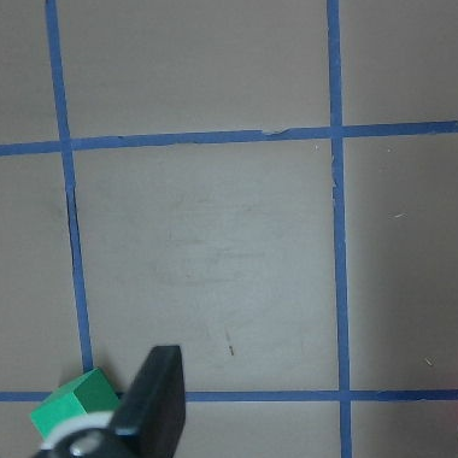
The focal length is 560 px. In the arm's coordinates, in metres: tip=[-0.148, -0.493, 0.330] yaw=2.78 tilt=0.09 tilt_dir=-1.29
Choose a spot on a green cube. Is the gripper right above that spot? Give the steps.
Green cube: at (88, 394)
Going straight down, the gripper lands at: (355, 213)
Offset right in the image ≈ -0.237 m
Offset up in the image ≈ -0.157 m
Image right, in the arm's axes = (cos(yaw), sin(yaw)) = (cos(2.78), sin(2.78)) = (-0.935, 0.354)
Image up, in the arm's axes = (-sin(yaw), cos(yaw)) = (-0.354, -0.935)
Move = offset right × image right + offset up × image up = -0.237 × (-0.935, 0.354) + (-0.157) × (-0.354, -0.935) = (0.277, 0.063) m
New position = tip + move = (-0.148, -0.493) + (0.277, 0.063) = (0.129, -0.430) m
Distance to move = √(0.277² + 0.063²) = 0.284 m
Lined up (within 0.02 m)? 0.284 ≥ 0.02, so no
